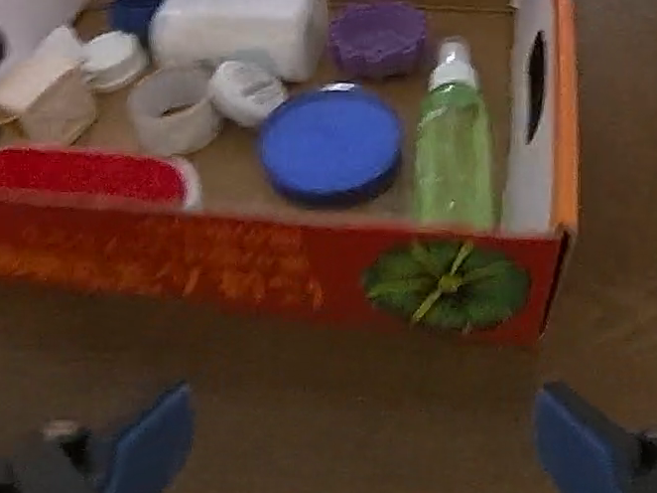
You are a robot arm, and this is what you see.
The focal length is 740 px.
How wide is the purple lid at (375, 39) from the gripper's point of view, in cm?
The purple lid at (375, 39): about 5.1 centimetres.
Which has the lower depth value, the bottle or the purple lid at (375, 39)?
The nearer one is the bottle.
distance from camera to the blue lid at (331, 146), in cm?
The camera is 33.9 centimetres from the blue lid at (331, 146).
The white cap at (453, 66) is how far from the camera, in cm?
Looks like 35.1 centimetres.
